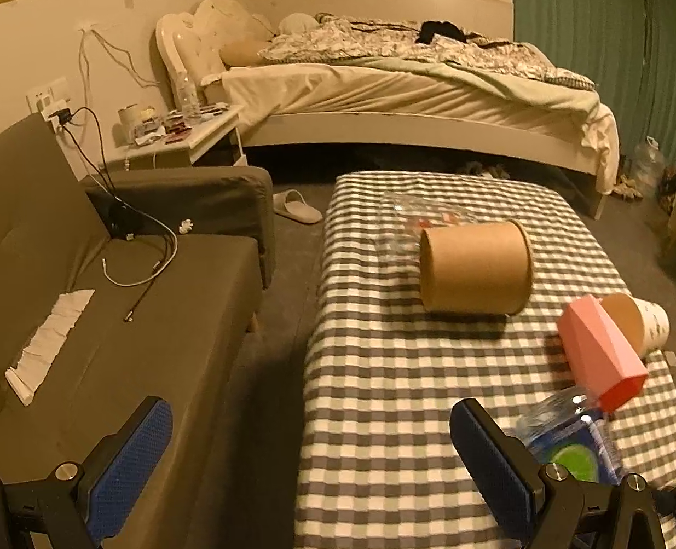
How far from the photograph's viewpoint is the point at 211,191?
2.408 feet

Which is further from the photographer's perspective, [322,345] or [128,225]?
[128,225]

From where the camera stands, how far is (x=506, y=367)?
25.3 centimetres

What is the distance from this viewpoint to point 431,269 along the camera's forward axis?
26.0 centimetres

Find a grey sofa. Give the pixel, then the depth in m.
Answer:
(49, 279), 0.590 m

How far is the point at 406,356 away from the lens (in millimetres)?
266

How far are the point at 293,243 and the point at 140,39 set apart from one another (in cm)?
111.2

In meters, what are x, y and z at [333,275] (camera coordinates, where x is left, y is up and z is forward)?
(0.005, -0.001, 0.339)

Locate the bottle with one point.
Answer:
(568,443)

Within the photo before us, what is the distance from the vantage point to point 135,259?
0.710m

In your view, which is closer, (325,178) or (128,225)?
(128,225)

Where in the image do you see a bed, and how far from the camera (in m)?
(405,88), 1.200 m

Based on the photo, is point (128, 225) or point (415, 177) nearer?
point (415, 177)

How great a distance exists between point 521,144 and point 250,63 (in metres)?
1.286

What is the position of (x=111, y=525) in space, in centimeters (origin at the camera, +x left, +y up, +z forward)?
(5.7, -6.3, 5.3)

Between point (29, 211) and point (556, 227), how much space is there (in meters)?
1.047

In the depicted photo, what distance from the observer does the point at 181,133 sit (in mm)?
945

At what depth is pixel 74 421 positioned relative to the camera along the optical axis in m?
0.398

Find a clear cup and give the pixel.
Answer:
(405, 224)

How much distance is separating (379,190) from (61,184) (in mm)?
782

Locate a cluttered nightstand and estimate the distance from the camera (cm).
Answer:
(180,131), 95.6 cm

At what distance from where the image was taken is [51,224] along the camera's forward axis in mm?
601

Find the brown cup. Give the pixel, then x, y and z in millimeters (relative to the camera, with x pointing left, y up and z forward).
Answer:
(475,269), at (-108, 6, 249)
